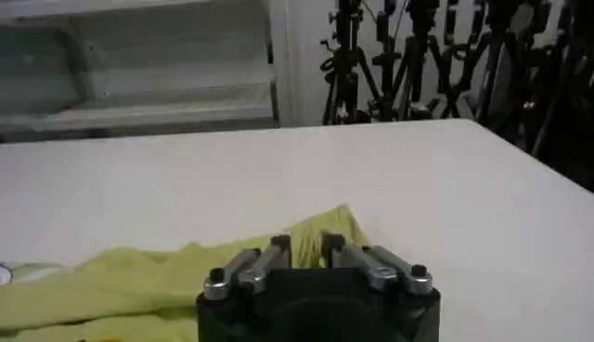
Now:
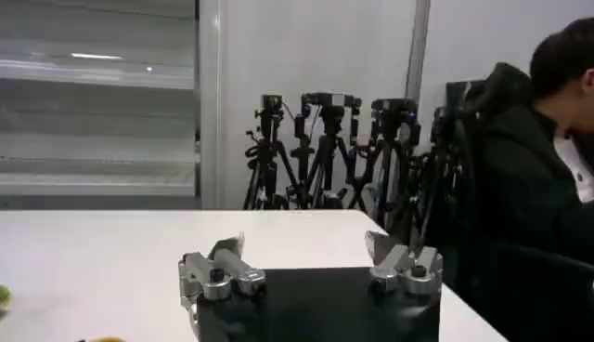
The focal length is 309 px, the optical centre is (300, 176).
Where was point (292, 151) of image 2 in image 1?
[374, 59]
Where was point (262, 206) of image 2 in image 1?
[342, 122]
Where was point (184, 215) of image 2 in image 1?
[264, 134]
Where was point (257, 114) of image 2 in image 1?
[332, 18]
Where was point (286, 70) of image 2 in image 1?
out of view
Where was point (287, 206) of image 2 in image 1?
[370, 122]
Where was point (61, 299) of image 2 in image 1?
[156, 222]
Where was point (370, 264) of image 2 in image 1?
[492, 183]
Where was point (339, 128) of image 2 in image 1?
[431, 24]
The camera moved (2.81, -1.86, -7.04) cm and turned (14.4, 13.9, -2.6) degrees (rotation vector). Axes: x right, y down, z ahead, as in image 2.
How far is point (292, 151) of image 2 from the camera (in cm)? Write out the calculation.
Match in image 1: (374, 59)
Lens distortion: small
Corrected for the turn = (374, 59) rotated by (-14.4, -13.9, 2.6) degrees = (298, 145)
Disparity in x = 298 - 292 = 6 px, too small to triangulate
Estimated depth ~ 121.4 cm
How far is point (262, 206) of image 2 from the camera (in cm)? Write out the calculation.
Match in image 1: (342, 122)
Lens distortion: small
Corrected for the turn = (342, 122) rotated by (-14.4, -13.9, 2.6) degrees = (267, 201)
Disparity in x = 267 - 262 = 5 px, too small to triangulate
Estimated depth ~ 115.9 cm
